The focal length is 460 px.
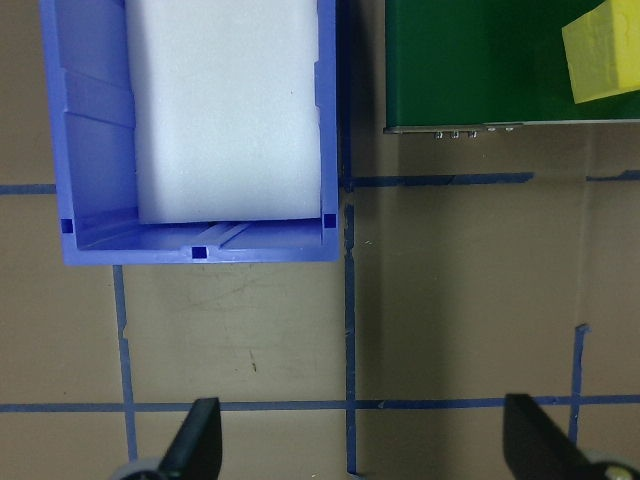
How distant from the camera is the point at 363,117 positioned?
0.452 meters

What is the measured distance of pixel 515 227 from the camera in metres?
0.464

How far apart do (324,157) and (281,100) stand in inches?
4.78

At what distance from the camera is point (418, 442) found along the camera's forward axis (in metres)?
0.504

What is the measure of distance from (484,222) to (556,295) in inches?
4.24

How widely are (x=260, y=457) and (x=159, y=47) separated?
432 mm

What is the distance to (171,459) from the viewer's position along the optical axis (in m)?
0.109

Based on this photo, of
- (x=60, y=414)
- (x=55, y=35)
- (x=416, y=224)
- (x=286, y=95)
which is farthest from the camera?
(x=60, y=414)

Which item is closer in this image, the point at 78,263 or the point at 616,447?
the point at 78,263

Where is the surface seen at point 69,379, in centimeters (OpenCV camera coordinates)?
(-27.8, 15.2, 50.4)

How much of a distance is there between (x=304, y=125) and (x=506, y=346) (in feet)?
1.006

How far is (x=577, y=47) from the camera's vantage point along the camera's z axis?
35.3cm

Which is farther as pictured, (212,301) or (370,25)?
(212,301)

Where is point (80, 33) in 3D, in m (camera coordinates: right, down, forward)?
(-0.182, -0.155, 0.345)

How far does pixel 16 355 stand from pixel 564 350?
23.09 inches

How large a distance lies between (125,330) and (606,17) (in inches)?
19.99

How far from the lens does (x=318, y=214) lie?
432mm

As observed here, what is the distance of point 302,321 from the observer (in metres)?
0.486

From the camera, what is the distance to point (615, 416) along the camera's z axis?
1.616 feet

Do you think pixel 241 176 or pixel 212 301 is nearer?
pixel 241 176

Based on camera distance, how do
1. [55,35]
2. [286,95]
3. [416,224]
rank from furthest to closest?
[416,224]
[286,95]
[55,35]

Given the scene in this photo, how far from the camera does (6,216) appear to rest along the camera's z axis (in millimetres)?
478

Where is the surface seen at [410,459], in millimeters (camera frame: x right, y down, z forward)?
(95, 240, 507)
